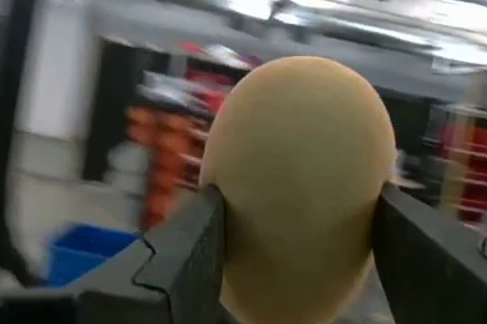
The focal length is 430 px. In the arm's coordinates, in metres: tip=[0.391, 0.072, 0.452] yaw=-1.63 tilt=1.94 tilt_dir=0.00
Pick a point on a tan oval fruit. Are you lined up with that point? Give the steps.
Tan oval fruit: at (299, 186)
Spot straight below the gripper: (275, 318)
Gap right in the picture ~ -0.001 m
Gap up in the picture ~ -0.014 m, after correcting for the viewing angle (in raw pixels, the point is above the landing spot)
Picture right, in the arm's axes = (cos(yaw), sin(yaw)) = (cos(-1.63), sin(-1.63)) = (-0.059, -0.998)
Picture up, in the arm's axes = (-sin(yaw), cos(yaw)) = (0.998, -0.059)
Move = gap right * picture right + gap up * picture up = -0.001 * (-0.059, -0.998) + (-0.014) * (0.998, -0.059) = (-0.014, 0.002) m
New position = tip + move = (0.391, 0.072) + (-0.014, 0.002) = (0.377, 0.074) m
Length of the move = sqrt((-0.014)**2 + 0.002**2) = 0.014 m
Lined up (within 0.02 m)? 0.014 < 0.02, so yes
